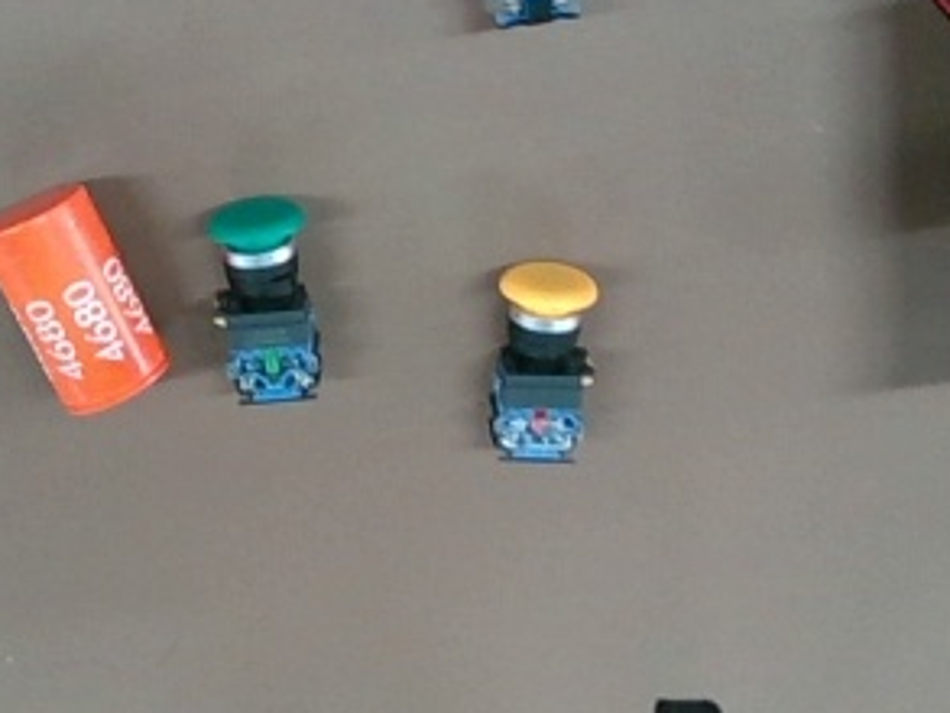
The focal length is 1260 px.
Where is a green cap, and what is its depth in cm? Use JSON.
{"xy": [248, 228], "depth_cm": 48.1}
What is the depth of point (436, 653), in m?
0.580
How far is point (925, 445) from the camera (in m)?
0.550
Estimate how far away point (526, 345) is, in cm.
50.1
